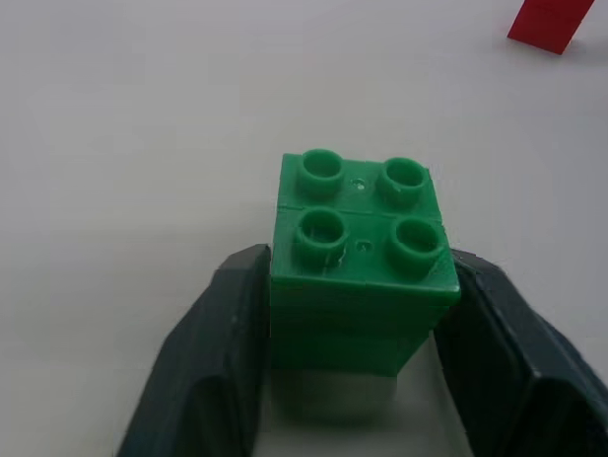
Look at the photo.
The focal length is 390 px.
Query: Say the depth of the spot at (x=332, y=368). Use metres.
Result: 0.090 metres
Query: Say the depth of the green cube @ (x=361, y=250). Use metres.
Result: 0.074 metres
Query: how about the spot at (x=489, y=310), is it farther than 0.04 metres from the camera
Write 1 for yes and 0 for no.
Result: 1
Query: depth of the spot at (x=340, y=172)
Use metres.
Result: 0.083 metres
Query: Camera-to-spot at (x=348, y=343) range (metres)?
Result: 0.083 metres
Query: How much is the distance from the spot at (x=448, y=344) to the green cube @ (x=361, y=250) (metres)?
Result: 0.030 metres
